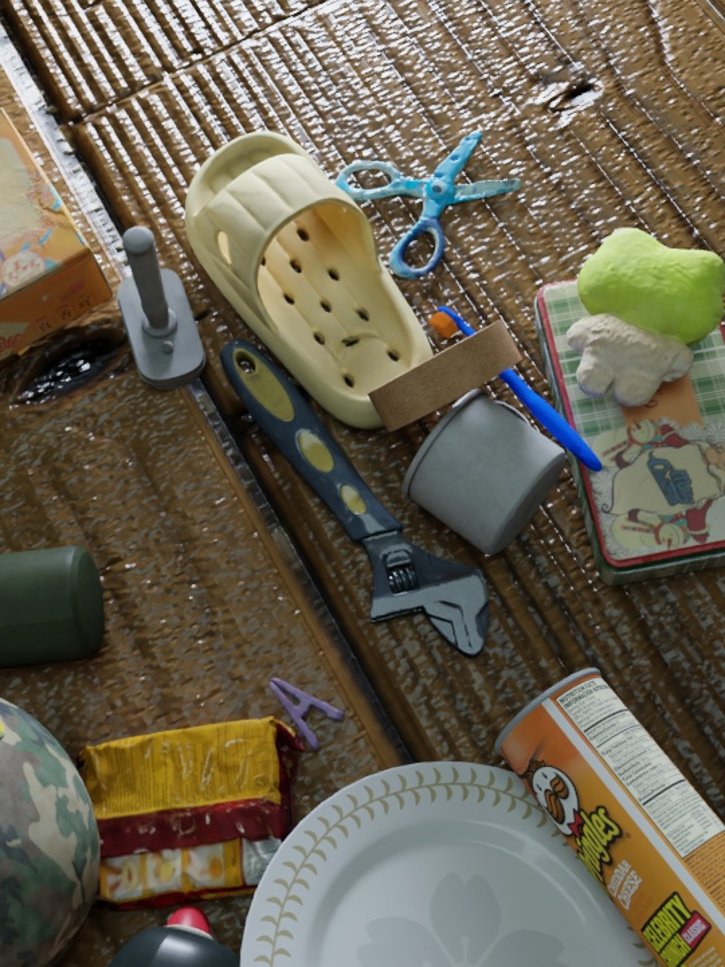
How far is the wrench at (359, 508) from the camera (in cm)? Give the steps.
Opposite edges: (220, 360), (485, 635)
Real size parallel to the image plane: about 24.8 cm
Size in the image = sqrt((485 - 220)^2 + (635 - 360)^2) = 382 px
Focal length: about 1230 px
Distance from the camera = focal length * real size / size in the image = 1230 * 24.8 / 382 = 79.9 cm
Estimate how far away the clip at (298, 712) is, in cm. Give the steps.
Opposite edges: (272, 677), (318, 749)
Real size parallel to the image plane: about 5.2 cm
Size in the image = sqrt((318 - 272)^2 + (749 - 677)^2) = 85 px
Distance from the camera = focal length * real size / size in the image = 1230 * 5.2 / 85 = 75.2 cm
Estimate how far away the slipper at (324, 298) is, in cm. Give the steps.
Opposite edges: (211, 156), (397, 377)
Real size parallel to the image plane: about 19.7 cm
Size in the image = sqrt((397 - 211)^2 + (377 - 156)^2) = 289 px
Distance from the camera = focal length * real size / size in the image = 1230 * 19.7 / 289 = 83.8 cm
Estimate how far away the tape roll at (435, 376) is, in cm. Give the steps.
Opposite edges: (379, 416), (513, 338)
Real size parallel to the image plane: about 9.5 cm
Size in the image = sqrt((513 - 379)^2 + (416 - 338)^2) = 155 px
Distance from the camera = focal length * real size / size in the image = 1230 * 9.5 / 155 = 75.4 cm
